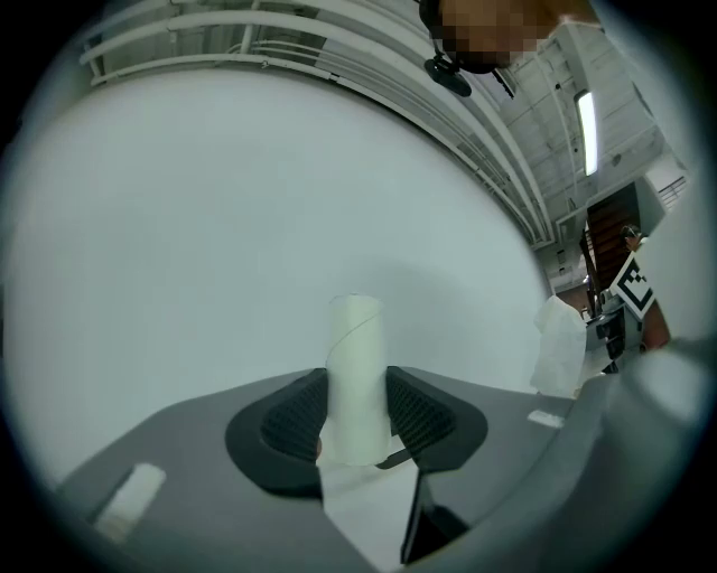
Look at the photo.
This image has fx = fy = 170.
### Give me the depth of the spot at <489, 206>. Answer in millimeters. A rough figure will do. Answer in a sentence.
The depth is 1255 mm.

### Can you tell if the spot at <477, 297> is closer to the camera than the bare cardboard tube seen at <355, 375>?
Nope

### How much distance separates the camera from the spot at <260, 331> (millimeters)? A rough figure will do. Tell me briefly.
230 mm or so.

### Between the bare cardboard tube seen at <355, 375> and the spot at <477, 297>, how far is it (millimeters)? A rough figure will do. Tell me briefly.
Around 641 mm.

### Tell me the distance from the camera to the spot at <425, 161>. Answer in millimeters. A rough figure will do. Tell me briefly.
Maybe 824 mm.

### Camera distance of the spot at <263, 337> (millimeters)? A rough figure will do. Answer in a sentence.
The depth is 230 mm.

### What's the camera's distance to the spot at <492, 275> (millimeters)? A rough figure will do. Tell me briefly.
709 mm or so.

